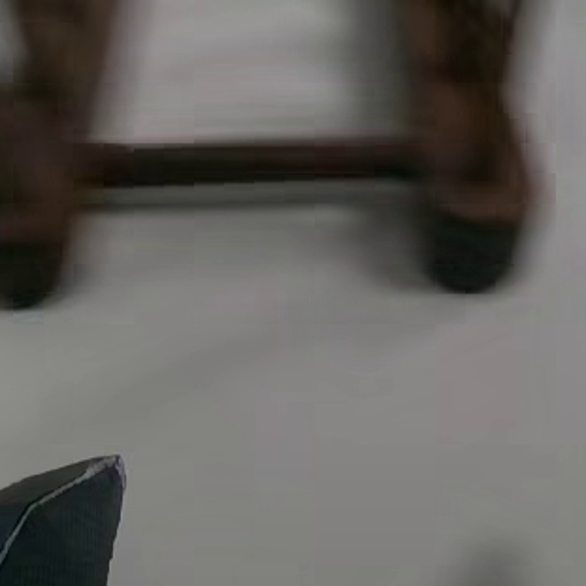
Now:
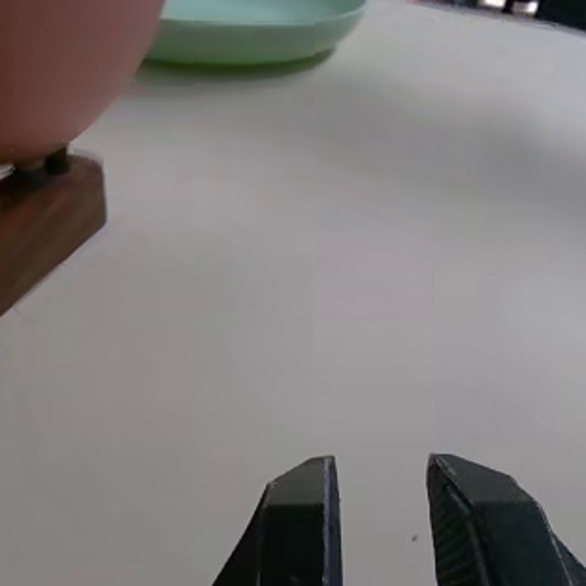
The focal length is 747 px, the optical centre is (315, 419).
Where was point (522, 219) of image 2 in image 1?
out of view
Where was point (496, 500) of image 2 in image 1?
on the gripper
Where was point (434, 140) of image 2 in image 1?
out of view
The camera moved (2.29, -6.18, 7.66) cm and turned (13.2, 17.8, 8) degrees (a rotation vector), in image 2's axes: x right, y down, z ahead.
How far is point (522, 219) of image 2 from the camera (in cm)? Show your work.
Same point in image 1: out of view, so can't triangulate
Depth ≈ 28.5 cm
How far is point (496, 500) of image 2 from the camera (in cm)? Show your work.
Same point in image 1: it moves with the camera, so can't triangulate
Depth ≈ 7.8 cm
